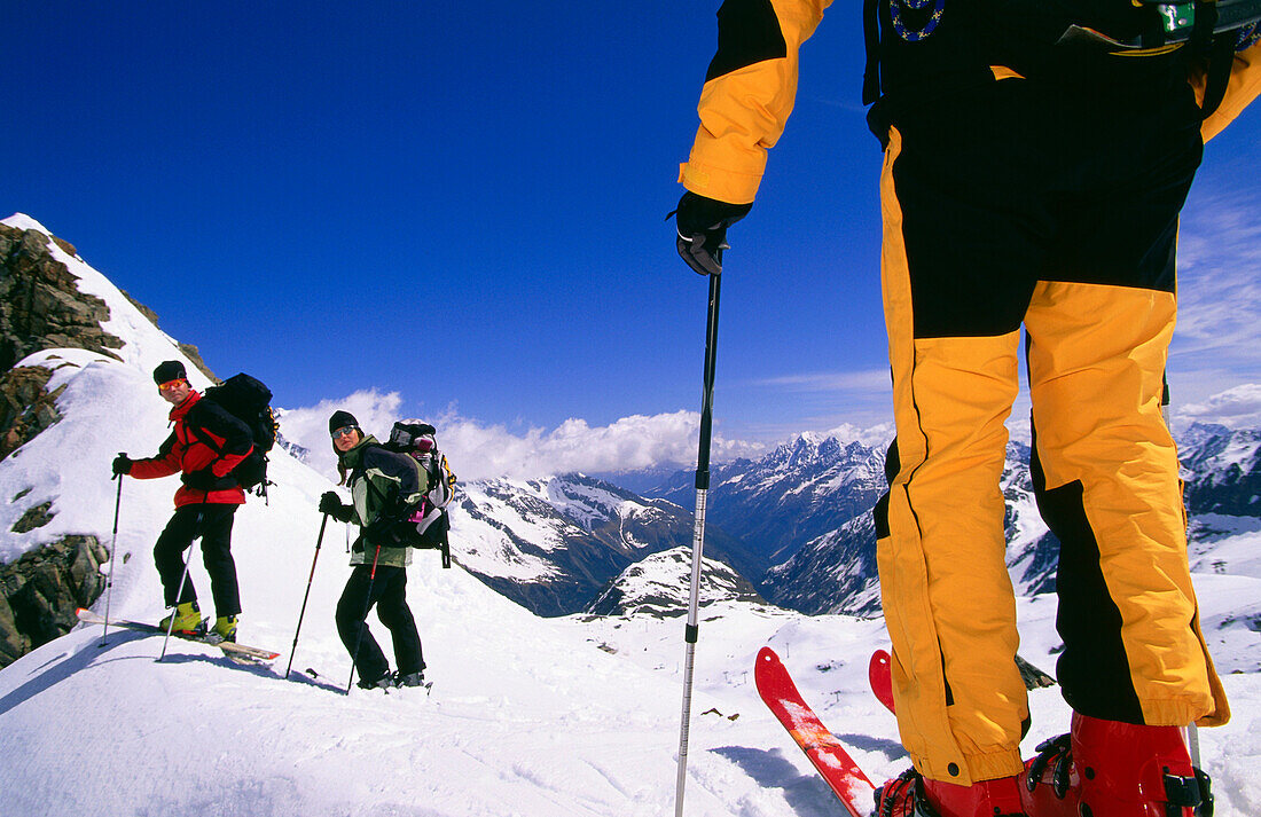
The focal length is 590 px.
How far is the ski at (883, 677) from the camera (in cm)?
307.4
